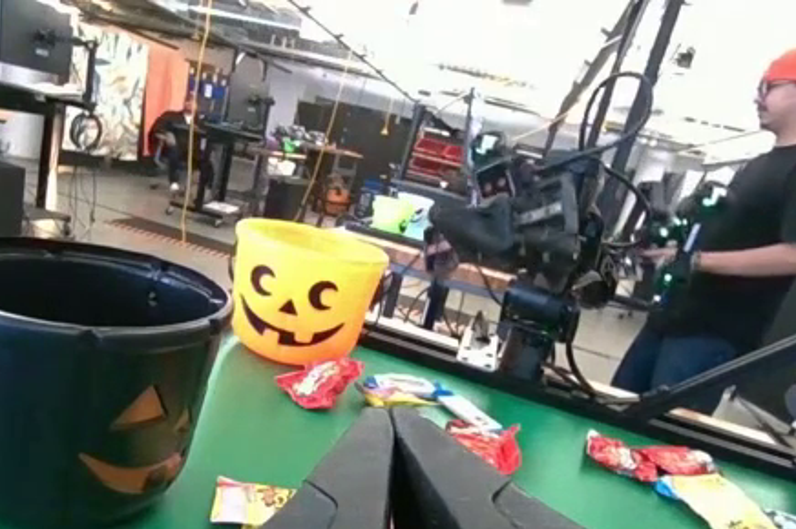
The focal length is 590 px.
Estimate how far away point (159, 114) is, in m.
4.638
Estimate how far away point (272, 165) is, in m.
4.772
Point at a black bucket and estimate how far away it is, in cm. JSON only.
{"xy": [70, 329], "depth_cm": 26.6}
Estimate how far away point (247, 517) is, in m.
0.375
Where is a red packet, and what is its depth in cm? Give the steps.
Location: (318, 383)
Edges: (291, 396), (361, 371)
Size in the image = √((361 − 291)² + (396 − 371)²) = 74 px
Actual size ≈ 7.5 cm
Distance = focal length × actual size / size in the image = 590 × 7.5 / 74 = 59.8 cm
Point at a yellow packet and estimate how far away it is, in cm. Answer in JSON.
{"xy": [714, 498], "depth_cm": 56.1}
